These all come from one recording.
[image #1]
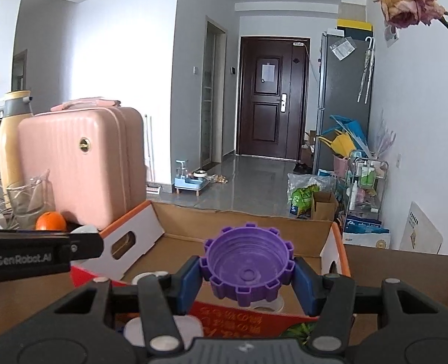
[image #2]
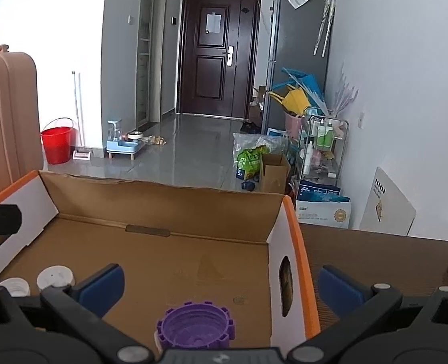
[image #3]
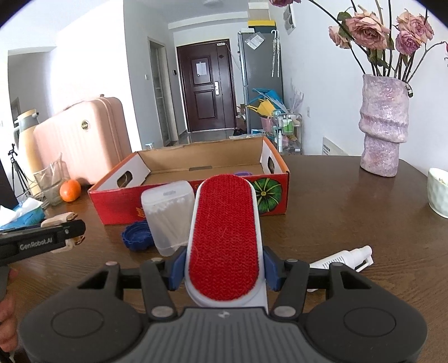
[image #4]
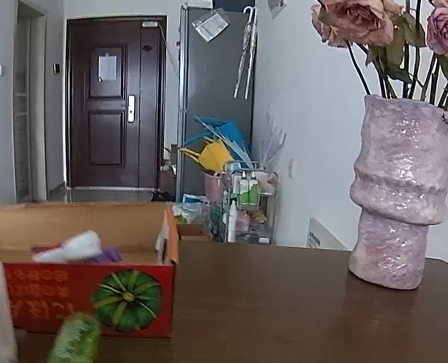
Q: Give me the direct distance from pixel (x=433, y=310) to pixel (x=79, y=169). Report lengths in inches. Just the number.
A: 180.5
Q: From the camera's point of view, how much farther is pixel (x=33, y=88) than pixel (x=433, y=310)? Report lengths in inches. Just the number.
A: 128.2
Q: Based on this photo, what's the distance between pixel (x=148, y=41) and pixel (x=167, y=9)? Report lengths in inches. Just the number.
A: 17.1
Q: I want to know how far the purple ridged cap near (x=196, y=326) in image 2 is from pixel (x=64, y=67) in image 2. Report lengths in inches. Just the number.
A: 110.3
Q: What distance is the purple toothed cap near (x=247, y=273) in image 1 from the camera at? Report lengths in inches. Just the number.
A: 5.3
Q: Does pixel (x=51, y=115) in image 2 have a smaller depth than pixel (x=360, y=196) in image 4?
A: no
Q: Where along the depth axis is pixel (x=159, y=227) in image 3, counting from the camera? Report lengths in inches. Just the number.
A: 9.3
